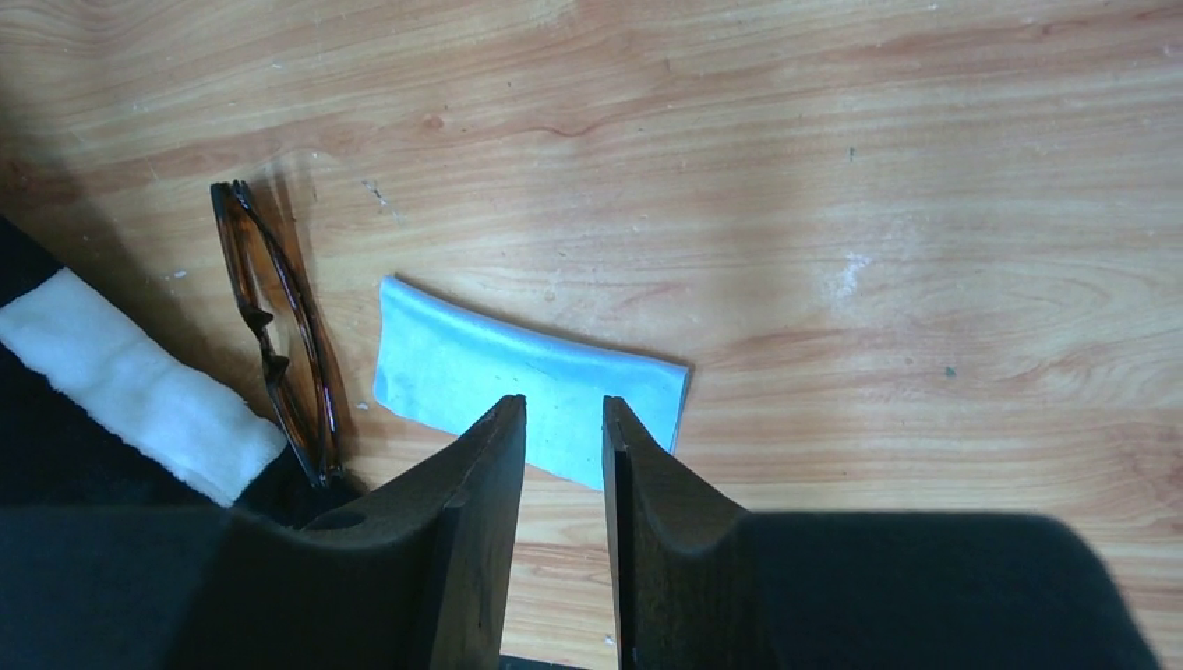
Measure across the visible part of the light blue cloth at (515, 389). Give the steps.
Actual span ≈ 14.1 cm
Edges: (379, 348), (674, 438)
Span in the image = √((674 − 379)² + (438 − 348)²) = 308 px
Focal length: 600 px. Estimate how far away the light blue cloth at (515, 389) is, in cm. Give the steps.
Distance from the camera = focal length × actual span / span in the image = 600 × 14.1 / 308 = 27.5 cm
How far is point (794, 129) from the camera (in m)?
0.200
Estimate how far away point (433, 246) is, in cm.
25.9
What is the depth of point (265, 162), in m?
0.277
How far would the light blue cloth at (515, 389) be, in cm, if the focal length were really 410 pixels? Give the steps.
Distance from the camera = focal length × actual span / span in the image = 410 × 14.1 / 308 = 18.8 cm
